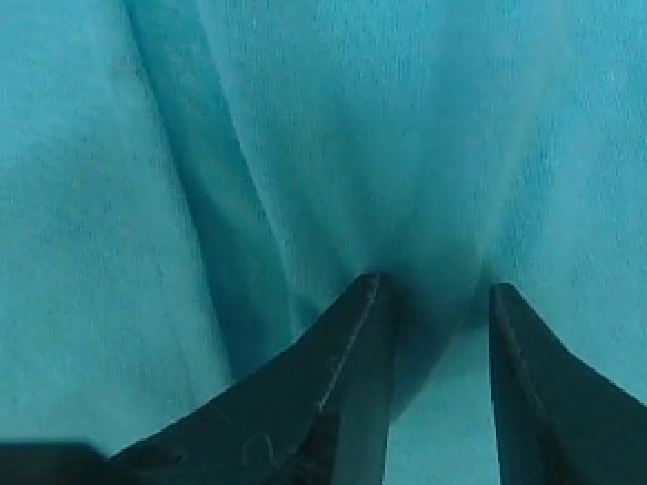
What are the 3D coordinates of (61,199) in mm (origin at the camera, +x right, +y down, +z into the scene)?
(-39, -7, 138)

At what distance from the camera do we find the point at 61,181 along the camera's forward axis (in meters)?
0.14

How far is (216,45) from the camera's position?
0.418 ft

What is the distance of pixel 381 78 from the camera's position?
132 mm

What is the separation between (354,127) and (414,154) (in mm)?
11

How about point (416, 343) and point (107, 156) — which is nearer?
point (107, 156)

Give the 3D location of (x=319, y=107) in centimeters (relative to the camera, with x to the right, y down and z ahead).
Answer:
(0.0, -2.0, 13.3)

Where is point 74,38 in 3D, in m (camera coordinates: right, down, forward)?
(-0.034, -0.029, 0.126)

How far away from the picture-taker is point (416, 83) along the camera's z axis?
0.436ft

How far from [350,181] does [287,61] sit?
22 millimetres

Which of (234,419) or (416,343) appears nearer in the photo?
(234,419)

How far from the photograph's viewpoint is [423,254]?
0.15 m

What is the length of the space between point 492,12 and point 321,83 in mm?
28

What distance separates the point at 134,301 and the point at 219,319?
14 millimetres

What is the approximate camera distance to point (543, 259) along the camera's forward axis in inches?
5.87

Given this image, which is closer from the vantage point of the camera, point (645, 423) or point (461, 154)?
point (645, 423)

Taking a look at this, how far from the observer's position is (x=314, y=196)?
0.14 m

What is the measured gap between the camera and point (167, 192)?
13.8 cm

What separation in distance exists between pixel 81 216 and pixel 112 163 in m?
0.01

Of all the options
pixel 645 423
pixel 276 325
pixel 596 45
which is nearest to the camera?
pixel 645 423

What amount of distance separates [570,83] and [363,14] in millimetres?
35

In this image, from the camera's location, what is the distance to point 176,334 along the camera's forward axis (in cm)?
15.1

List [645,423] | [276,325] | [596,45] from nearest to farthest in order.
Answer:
[645,423] < [596,45] < [276,325]
